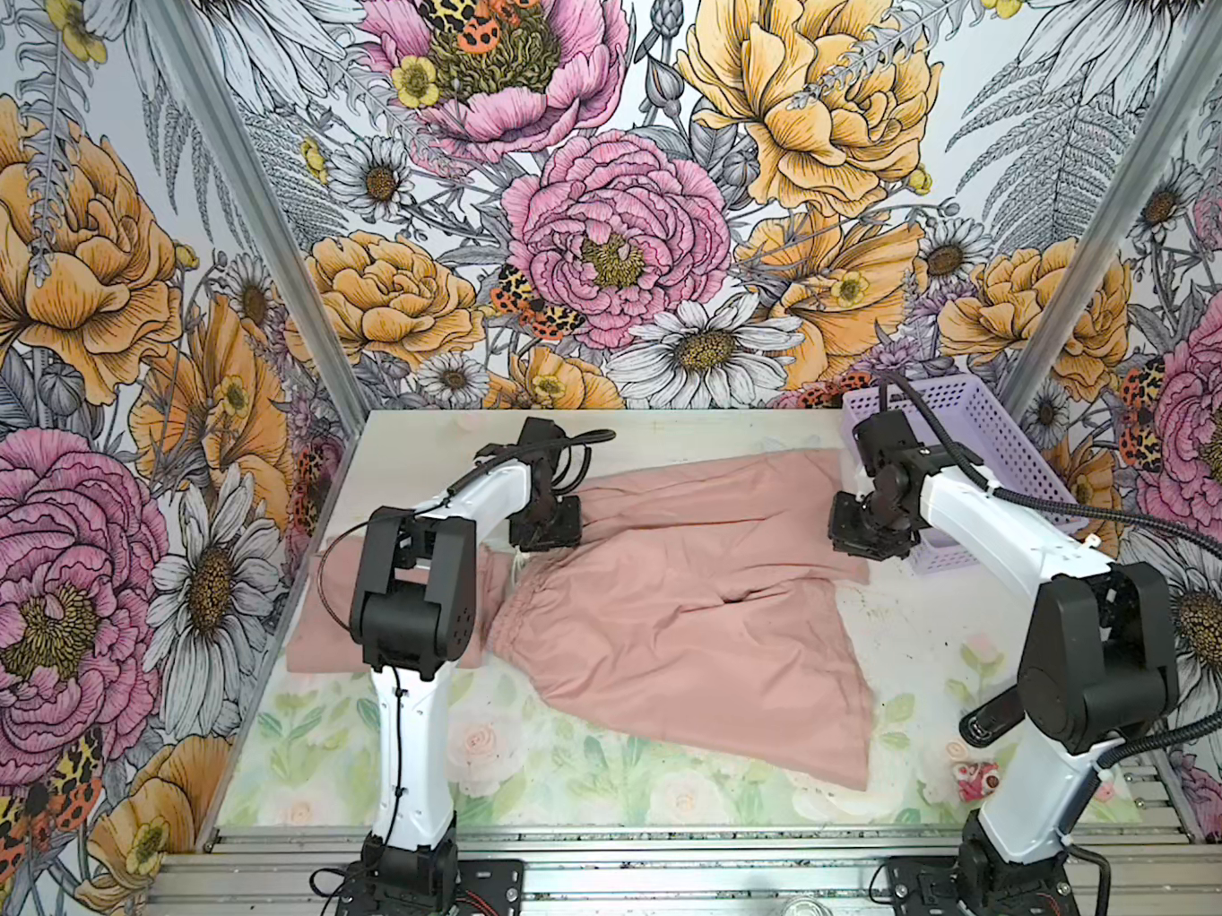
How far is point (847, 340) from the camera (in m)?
1.16
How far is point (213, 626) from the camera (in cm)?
87.3
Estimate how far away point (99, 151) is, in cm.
69.1
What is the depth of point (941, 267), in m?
1.05
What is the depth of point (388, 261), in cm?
103.9
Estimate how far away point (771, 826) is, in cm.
81.0
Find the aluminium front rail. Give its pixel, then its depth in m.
(235, 892), 0.759 m
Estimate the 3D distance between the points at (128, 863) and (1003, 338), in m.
1.39
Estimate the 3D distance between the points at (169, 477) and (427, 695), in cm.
45.8
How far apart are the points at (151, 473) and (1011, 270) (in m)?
1.20
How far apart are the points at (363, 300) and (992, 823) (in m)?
1.09
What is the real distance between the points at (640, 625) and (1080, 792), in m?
0.54
